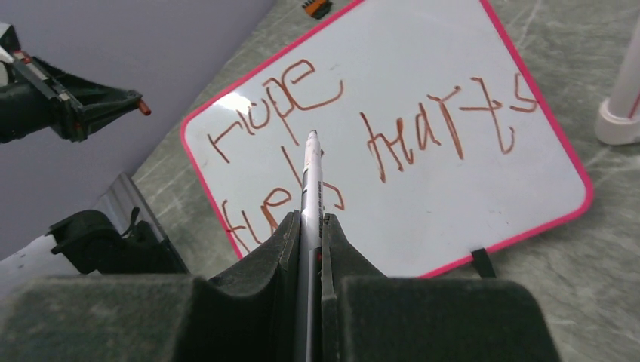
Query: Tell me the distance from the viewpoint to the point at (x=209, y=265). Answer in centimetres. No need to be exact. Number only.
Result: 51
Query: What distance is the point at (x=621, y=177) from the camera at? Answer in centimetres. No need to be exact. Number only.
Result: 31
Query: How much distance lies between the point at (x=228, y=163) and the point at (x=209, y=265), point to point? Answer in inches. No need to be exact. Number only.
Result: 8
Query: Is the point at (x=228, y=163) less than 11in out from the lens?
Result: No
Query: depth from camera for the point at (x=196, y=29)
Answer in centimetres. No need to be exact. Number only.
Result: 72
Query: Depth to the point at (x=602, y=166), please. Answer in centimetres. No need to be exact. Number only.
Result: 32
